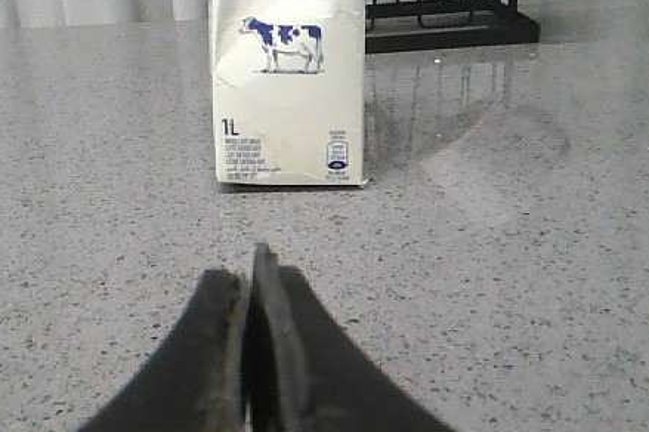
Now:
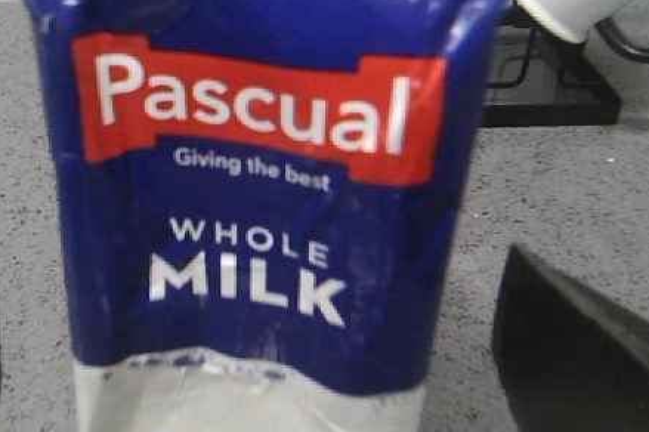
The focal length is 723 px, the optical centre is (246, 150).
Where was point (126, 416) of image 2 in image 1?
[234, 0]
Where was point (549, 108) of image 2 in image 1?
[489, 32]
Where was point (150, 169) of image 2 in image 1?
out of view
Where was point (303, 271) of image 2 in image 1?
out of view
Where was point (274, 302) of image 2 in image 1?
out of view
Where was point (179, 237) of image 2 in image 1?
out of view
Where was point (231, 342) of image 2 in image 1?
out of view
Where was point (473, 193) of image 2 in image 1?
[436, 69]
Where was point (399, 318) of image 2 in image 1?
out of view
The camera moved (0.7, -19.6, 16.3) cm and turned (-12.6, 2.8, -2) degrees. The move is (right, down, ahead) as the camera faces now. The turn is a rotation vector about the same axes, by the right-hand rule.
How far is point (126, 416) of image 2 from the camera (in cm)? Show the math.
Same point in image 1: (234, 0)
Lens distortion: small
With the camera's turn undone = (234, 0) rotated by (12.6, -2.8, 2) degrees = (205, -178)
Shift in y = -178 − 416 = -594 px
Pixels from centre = -178 − 150 = -328 px
Depth = (focal length × move down − pixels from centre × move ahead) ÷ shift = (723 × (-19.6) − (-328) × 16.3) ÷ (-594) = (-14170.8 − (-5346.4)) ÷ (-594) = -8824.4 ÷ (-594) = 14.9 cm
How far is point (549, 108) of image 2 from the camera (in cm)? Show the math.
Same point in image 1: (489, 32)
Lens distortion: small
With the camera's turn undone = (489, 32) rotated by (12.6, -2.8, 2) degrees = (471, -128)
Shift in y = -128 − 108 = -236 px
Pixels from centre = -128 − 150 = -278 px
Depth = (focal length × move down − pixels from centre × move ahead) ÷ shift = (723 × (-19.6) − (-278) × 16.3) ÷ (-236) = (-14170.8 − (-4531.4)) ÷ (-236) = -9639.4 ÷ (-236) = 40.8 cm
